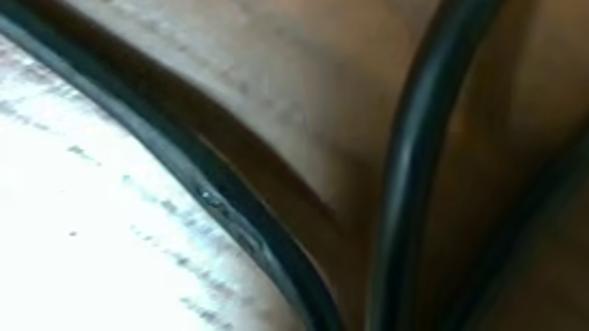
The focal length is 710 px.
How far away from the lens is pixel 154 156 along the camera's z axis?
0.280 feet

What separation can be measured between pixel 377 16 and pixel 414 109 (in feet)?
0.036

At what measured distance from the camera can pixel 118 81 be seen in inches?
3.27

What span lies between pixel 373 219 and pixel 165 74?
2.9cm

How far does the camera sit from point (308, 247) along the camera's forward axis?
86 mm

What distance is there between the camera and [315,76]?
0.266 ft

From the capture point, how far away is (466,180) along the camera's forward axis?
3.24 inches

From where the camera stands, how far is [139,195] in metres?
0.087

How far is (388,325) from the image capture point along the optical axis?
0.083 metres

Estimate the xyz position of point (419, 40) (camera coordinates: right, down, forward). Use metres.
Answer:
(0.014, -0.014, 0.079)

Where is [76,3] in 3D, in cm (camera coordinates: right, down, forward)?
(-2.3, -1.8, 8.2)

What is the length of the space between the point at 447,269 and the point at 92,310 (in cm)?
4.5

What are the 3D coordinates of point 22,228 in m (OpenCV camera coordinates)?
(-0.033, 0.008, 0.089)

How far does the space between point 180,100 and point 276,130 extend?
0.037 ft

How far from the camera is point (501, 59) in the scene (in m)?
0.079

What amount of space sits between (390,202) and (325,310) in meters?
0.016

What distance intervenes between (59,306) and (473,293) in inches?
2.06

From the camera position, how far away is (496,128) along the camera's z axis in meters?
0.081
